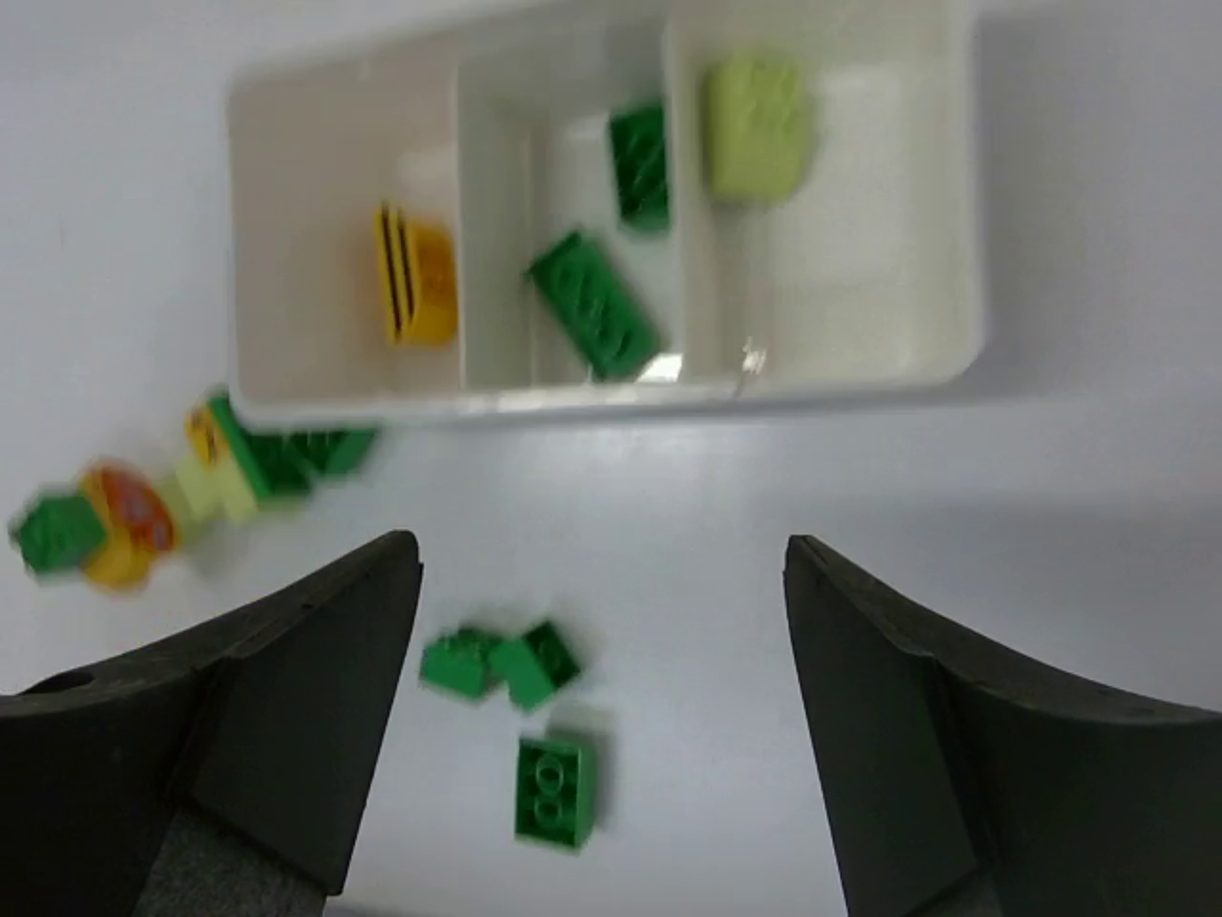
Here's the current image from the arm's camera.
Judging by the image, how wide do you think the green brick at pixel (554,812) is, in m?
0.035 metres or so.
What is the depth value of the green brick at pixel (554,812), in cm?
It's 33.2 centimetres away.
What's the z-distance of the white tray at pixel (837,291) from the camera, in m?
0.305 metres from the camera.
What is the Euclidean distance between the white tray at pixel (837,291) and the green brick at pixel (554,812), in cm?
Around 25.6 centimetres.
